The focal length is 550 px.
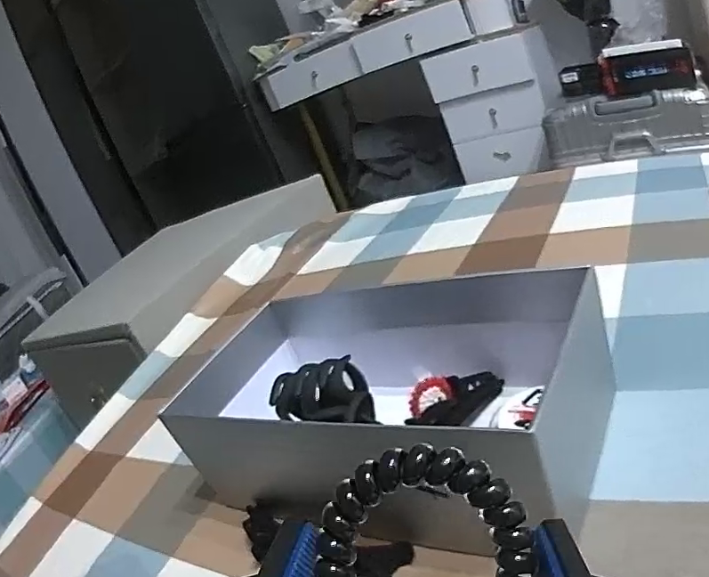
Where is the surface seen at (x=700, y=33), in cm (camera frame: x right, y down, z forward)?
(98.0, -82.7, 128.6)

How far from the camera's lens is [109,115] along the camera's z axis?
239.2cm

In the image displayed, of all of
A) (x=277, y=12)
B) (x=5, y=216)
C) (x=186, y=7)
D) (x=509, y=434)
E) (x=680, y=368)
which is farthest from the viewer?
(x=5, y=216)

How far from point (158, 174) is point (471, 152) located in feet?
4.82

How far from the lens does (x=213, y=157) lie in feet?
7.25

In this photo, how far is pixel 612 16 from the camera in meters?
1.64

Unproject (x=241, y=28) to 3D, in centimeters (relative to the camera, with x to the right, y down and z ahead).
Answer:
(-47.2, -105.3, 200.2)

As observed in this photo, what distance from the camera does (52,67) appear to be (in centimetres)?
239.4

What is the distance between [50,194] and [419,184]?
2.24 metres

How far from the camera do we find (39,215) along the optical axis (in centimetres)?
295.5

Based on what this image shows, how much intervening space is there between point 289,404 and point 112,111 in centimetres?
257.9

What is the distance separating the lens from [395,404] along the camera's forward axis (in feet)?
0.91

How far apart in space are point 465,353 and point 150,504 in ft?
0.68

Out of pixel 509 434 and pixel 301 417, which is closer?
pixel 509 434

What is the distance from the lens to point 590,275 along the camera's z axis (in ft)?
0.63

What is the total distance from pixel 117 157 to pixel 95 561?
2.63m

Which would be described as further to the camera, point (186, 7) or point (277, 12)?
point (277, 12)

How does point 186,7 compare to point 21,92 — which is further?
point 21,92

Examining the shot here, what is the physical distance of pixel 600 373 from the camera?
7.72 inches

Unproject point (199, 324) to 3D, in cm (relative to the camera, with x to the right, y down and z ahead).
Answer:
(-15.6, 3.2, 53.8)

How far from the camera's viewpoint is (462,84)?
163.0 centimetres

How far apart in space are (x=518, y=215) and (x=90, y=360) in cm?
50.5

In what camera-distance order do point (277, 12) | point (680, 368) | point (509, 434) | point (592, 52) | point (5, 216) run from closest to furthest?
point (509, 434)
point (680, 368)
point (592, 52)
point (277, 12)
point (5, 216)
